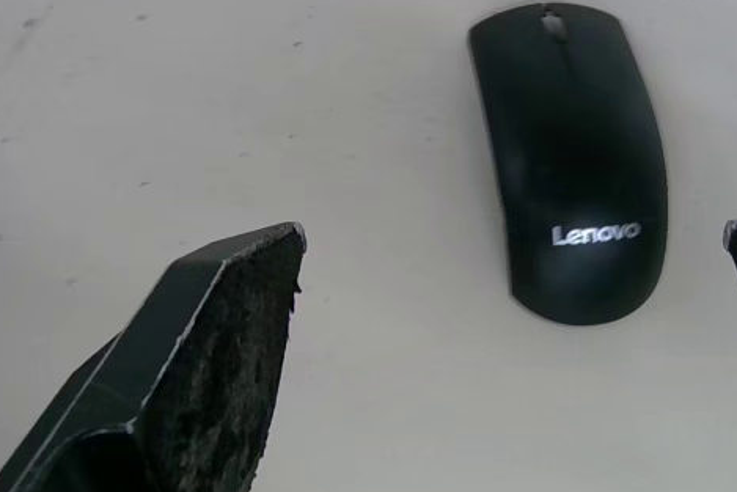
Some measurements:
How wide do my fingers need to spread to hold the glossy black curved mouse cover seen at 575,143? A rough figure will do.
51mm
Report the longest visible dimension of the glossy black curved mouse cover seen at 575,143. A rough figure will do.
106mm
Range to the glossy black curved mouse cover seen at 575,143? A rough figure will do.
182mm
